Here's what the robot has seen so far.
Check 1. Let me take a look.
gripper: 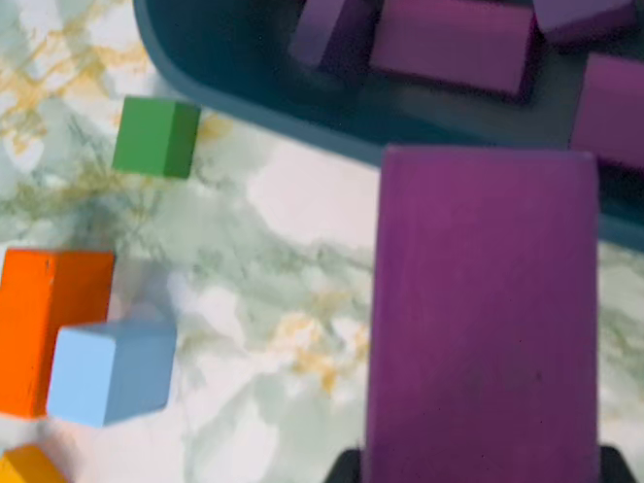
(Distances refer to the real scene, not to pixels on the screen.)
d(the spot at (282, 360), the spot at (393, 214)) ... 18 cm.
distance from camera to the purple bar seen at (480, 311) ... 8 cm.
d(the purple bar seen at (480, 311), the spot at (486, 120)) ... 15 cm.
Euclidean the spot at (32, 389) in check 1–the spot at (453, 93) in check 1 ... 19 cm.
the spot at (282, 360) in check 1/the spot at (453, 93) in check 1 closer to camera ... The spot at (453, 93) in check 1.
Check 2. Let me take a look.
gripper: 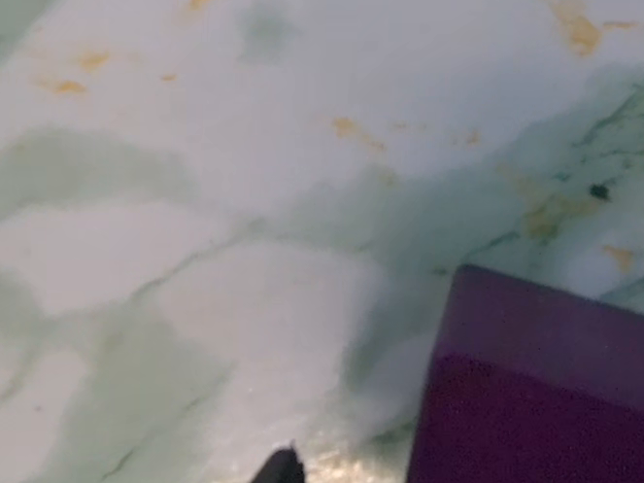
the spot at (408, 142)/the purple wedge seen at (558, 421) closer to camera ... The purple wedge seen at (558, 421).
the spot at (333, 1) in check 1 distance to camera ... 22 cm.
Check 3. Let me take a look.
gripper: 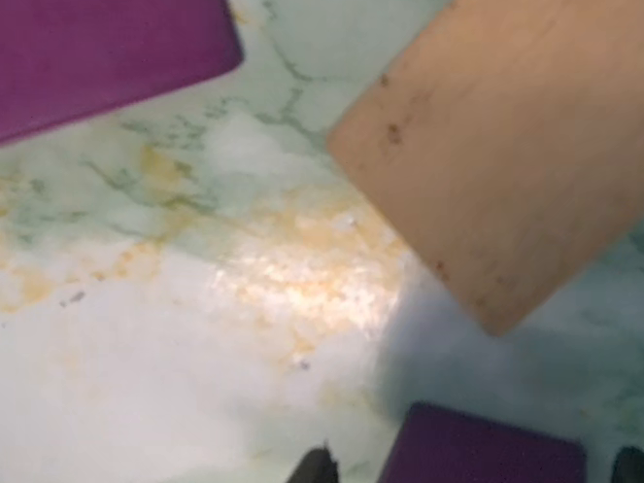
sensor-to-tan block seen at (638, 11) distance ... 6 cm.
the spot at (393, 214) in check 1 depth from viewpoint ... 9 cm.
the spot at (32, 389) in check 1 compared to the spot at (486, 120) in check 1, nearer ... The spot at (486, 120) in check 1.
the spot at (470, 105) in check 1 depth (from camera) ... 22 cm.
